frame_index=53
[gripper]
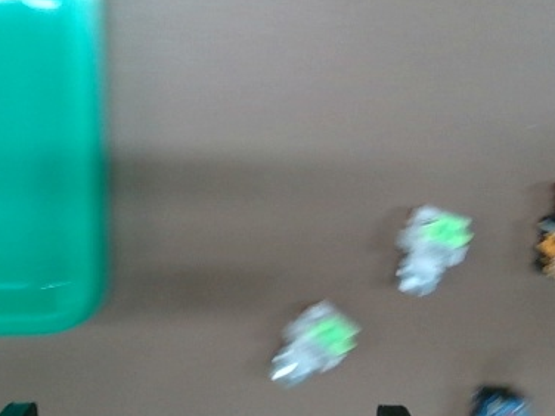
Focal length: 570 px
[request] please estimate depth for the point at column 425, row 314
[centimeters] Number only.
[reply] 48.3
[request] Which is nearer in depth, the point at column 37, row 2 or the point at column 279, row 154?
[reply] point at column 37, row 2
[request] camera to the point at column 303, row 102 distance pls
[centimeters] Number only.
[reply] 42.0
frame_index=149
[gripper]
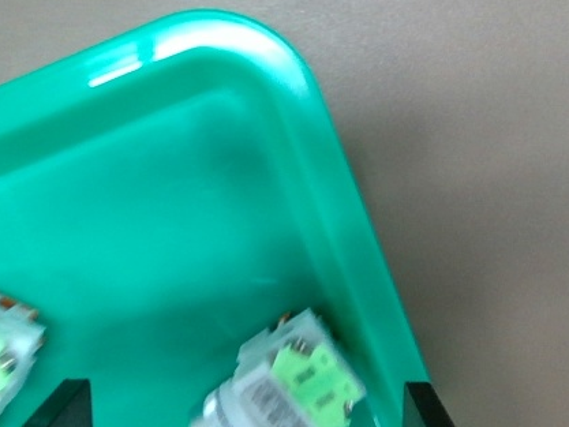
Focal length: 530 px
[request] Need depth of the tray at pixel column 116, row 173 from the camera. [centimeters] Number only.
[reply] 19.9
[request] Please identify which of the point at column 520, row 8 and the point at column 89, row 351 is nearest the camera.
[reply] point at column 520, row 8
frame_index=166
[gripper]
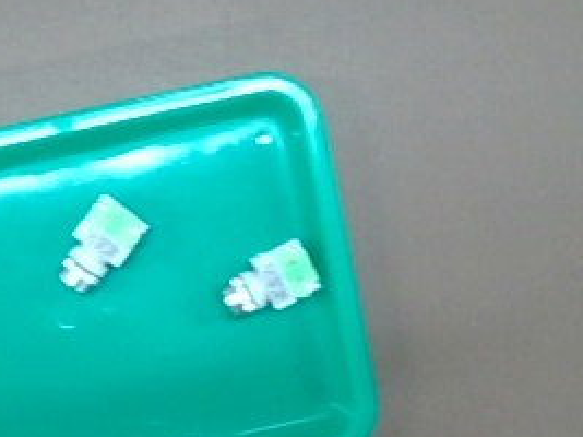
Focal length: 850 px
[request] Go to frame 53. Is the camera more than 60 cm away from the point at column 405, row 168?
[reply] No.
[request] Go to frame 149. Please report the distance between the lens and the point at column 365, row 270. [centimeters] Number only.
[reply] 18.2
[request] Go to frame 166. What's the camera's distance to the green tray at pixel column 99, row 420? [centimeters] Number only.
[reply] 57.5
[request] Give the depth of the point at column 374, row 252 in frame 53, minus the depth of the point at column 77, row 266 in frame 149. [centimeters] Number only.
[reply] 25.3
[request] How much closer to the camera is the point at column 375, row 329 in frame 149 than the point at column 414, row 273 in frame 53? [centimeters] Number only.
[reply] 26.4
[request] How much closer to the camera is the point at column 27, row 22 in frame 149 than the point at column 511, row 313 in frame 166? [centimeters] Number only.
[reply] 43.5
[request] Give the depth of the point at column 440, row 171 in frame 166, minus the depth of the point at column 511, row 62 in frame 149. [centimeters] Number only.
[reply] 42.4
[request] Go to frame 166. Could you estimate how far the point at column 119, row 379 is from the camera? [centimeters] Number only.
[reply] 57.8
